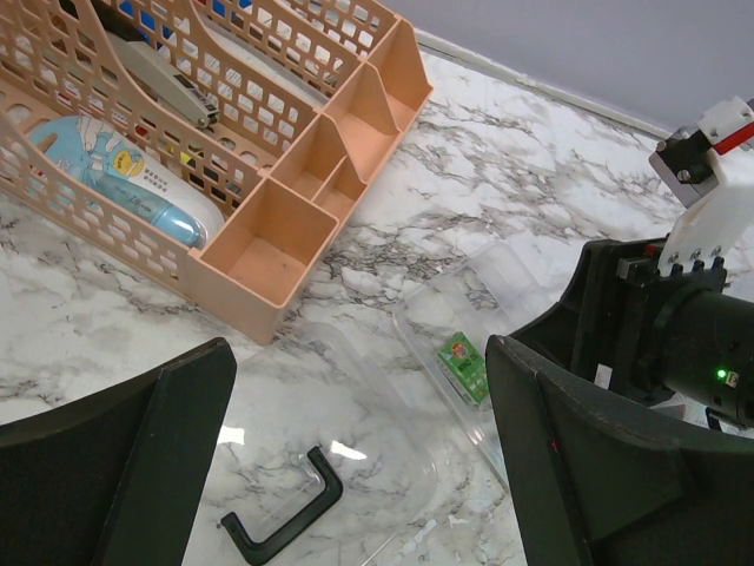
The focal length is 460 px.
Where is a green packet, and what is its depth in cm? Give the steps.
Location: (462, 364)
Edge pixels: (448, 340), (485, 398)
Size in pixels = √((485 − 448)² + (398 − 340)²) = 69 px
Real size ≈ 5.8 cm
Depth = focal length × real size ÷ size in pixels = 460 × 5.8 ÷ 69 = 38.7 cm
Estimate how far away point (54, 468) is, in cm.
6.7
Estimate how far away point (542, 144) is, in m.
0.583
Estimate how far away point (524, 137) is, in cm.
57.7
